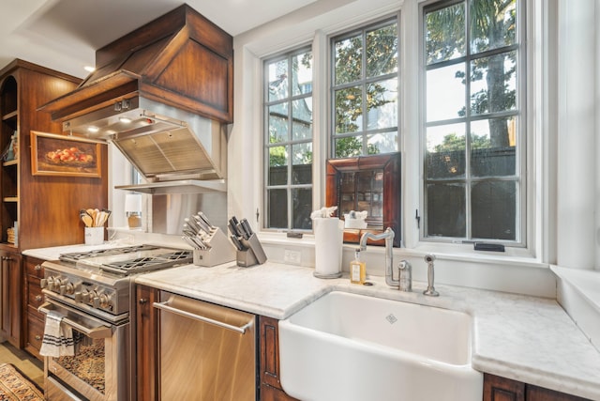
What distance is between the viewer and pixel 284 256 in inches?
76.0

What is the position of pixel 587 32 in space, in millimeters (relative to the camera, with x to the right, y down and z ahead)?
(1111, -649, 1135)

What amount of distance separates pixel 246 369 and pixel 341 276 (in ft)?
2.20

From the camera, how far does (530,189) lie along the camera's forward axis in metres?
1.36

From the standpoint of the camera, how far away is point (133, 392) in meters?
1.54

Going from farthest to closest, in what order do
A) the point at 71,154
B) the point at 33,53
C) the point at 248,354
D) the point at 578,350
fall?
the point at 71,154
the point at 33,53
the point at 248,354
the point at 578,350

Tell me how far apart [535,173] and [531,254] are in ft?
1.23

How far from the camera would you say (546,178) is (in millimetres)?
1245

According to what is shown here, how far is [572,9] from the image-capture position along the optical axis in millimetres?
1151

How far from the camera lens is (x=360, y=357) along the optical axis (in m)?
0.91

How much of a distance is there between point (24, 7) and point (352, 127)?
2.18 m

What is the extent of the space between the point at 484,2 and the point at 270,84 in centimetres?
140

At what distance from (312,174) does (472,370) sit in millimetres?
1382

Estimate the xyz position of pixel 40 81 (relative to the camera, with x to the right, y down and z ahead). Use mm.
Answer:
(-2316, -1064, 2621)

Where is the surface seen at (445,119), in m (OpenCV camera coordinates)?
(0.79, -0.43, 1.58)

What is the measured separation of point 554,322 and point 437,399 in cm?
57

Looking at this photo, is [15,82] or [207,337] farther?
[15,82]

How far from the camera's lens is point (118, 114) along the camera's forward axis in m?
1.72

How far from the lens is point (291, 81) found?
7.07 ft

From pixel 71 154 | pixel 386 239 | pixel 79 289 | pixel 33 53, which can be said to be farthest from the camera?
pixel 71 154

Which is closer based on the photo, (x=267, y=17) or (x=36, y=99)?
(x=267, y=17)

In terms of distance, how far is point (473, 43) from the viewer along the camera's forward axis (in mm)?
1536

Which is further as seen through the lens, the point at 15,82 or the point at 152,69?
the point at 15,82
